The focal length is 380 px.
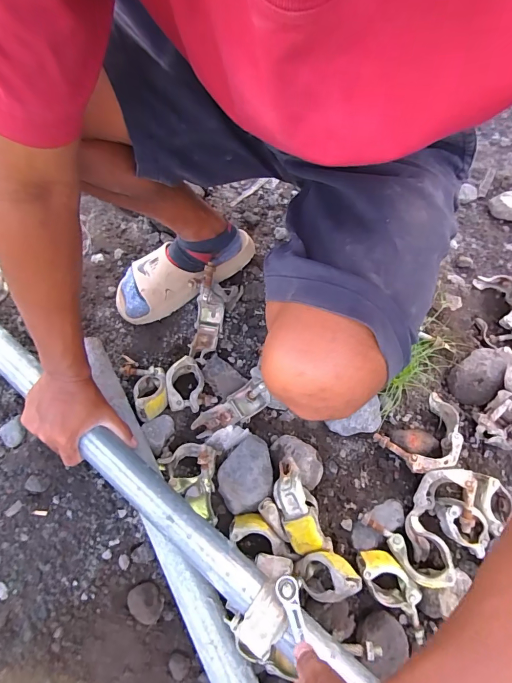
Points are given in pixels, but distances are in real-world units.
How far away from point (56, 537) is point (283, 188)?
2.537 ft

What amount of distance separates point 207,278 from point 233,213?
0.25 meters

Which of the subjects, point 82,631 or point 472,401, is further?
point 472,401

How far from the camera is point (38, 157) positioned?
294mm

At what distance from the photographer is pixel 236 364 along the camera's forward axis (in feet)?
2.18

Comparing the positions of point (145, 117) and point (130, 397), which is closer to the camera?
point (145, 117)

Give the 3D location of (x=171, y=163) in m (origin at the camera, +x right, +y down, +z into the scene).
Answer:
(-0.098, -0.205, 0.436)

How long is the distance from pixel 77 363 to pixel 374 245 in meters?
0.38

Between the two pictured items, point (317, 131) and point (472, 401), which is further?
point (472, 401)

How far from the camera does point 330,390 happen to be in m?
0.32

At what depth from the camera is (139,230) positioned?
77.9 centimetres

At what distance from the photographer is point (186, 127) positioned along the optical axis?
0.42 m

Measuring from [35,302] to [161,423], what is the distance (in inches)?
10.75

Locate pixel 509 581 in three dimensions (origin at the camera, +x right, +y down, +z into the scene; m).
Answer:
(0.140, 0.133, 0.209)

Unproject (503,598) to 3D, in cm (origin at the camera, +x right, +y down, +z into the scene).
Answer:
(13.6, 14.2, 20.8)

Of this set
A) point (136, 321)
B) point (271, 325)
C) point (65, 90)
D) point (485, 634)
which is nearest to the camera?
point (485, 634)

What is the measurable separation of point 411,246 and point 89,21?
0.968 feet

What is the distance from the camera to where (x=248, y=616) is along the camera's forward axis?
0.42 m

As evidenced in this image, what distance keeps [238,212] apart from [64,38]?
0.58 metres

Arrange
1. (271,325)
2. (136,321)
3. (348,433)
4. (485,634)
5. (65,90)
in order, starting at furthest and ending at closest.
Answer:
(136,321) > (348,433) > (271,325) > (65,90) > (485,634)

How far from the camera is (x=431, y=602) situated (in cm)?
51.1

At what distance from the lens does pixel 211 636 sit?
0.46 meters

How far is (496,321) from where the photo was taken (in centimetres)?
75.3
